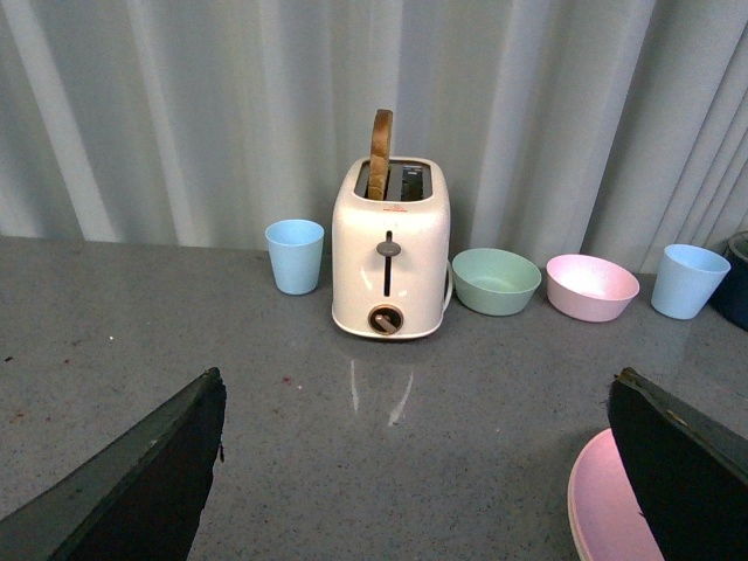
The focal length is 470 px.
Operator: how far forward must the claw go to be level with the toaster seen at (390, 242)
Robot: 35.1 centimeters
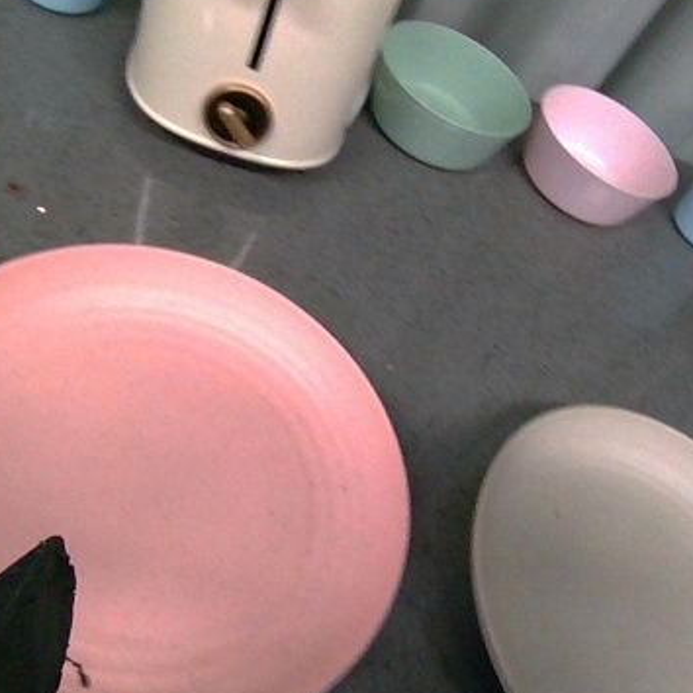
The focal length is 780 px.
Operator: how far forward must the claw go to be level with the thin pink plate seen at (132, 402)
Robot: 23.8 centimeters
